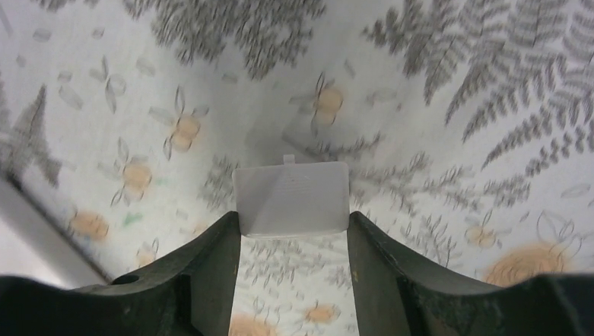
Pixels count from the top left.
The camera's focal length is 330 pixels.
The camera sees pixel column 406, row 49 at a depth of 13 cm.
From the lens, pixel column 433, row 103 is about 14 cm away.
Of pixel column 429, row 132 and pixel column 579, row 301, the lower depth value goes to pixel column 579, row 301.
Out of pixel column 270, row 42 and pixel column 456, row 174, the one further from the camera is pixel column 456, row 174.
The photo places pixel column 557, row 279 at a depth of 3 cm.
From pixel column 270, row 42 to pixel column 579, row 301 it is 12 cm.
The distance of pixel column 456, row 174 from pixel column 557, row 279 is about 13 cm.
